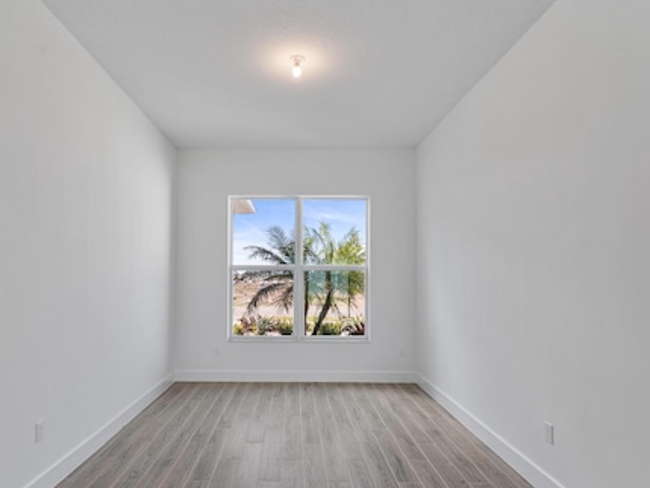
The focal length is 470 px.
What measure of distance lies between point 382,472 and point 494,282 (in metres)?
1.51

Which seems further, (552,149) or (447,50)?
(447,50)

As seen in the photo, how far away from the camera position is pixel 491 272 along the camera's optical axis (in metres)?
3.50

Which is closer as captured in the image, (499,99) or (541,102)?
(541,102)

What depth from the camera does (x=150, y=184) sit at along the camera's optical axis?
454 cm

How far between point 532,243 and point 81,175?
286 cm

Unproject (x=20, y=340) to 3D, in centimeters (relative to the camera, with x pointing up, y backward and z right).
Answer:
(-49, -227, -154)

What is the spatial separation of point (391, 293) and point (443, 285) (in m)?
1.05

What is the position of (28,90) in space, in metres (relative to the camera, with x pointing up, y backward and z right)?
(0.80, -2.42, -1.56)

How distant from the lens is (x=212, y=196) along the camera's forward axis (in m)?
5.54

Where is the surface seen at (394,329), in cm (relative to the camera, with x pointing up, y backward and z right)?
(-101, -556, 80)

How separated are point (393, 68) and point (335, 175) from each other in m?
2.17

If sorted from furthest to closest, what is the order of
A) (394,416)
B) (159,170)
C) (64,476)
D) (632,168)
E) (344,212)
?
(344,212), (159,170), (394,416), (64,476), (632,168)

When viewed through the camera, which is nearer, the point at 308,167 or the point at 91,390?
the point at 91,390

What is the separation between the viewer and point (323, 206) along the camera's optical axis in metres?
5.79

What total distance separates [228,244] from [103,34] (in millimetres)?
2924

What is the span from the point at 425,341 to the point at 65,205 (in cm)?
380

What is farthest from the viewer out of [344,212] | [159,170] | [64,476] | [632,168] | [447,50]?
[344,212]

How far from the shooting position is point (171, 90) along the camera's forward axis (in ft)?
12.6

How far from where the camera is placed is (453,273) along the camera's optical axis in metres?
4.33

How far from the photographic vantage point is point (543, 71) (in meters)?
2.87

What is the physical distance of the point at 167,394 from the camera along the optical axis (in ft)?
15.4

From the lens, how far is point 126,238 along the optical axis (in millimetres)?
3860
